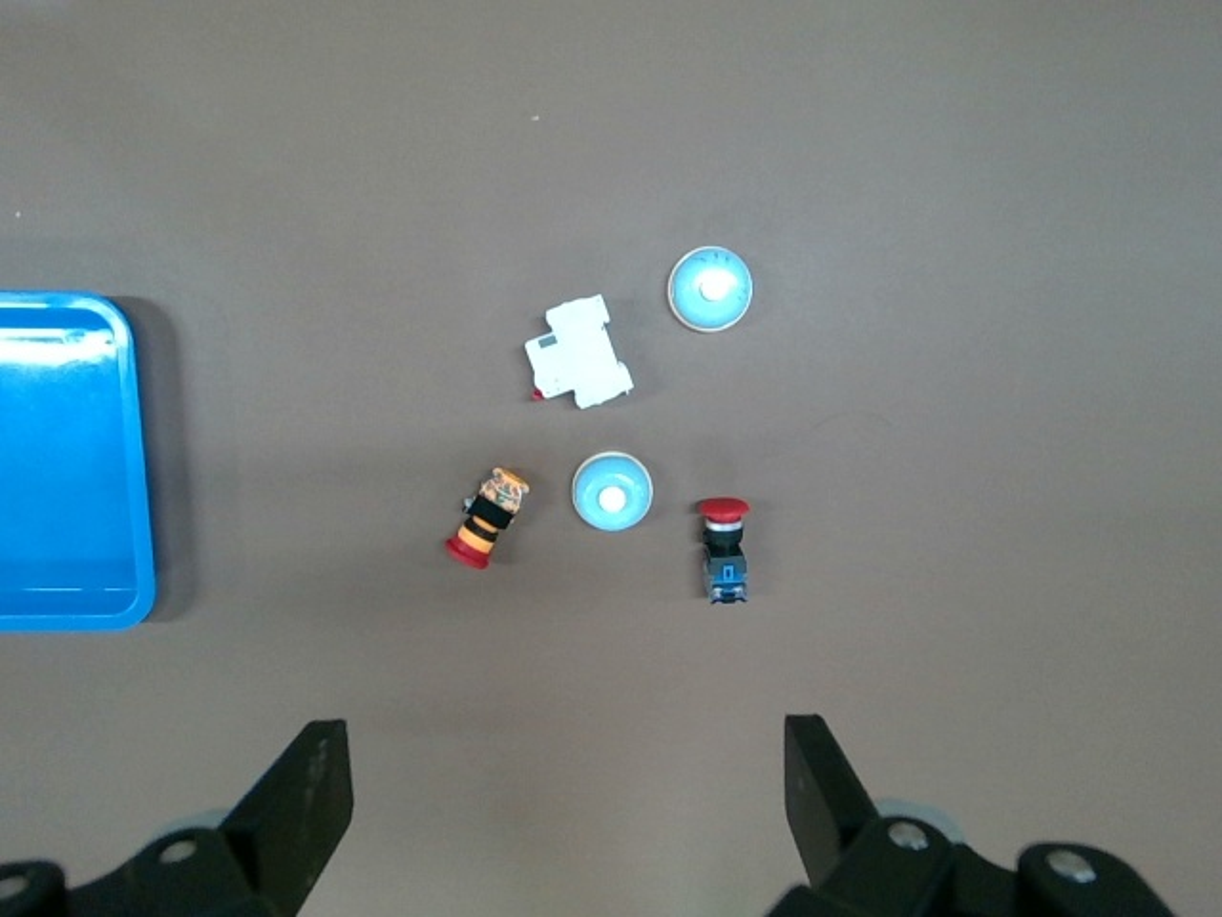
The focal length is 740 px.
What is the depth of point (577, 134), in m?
0.557
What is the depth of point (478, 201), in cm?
56.4
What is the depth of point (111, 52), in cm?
54.7
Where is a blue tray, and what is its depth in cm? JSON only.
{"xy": [73, 491], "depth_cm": 59.4}
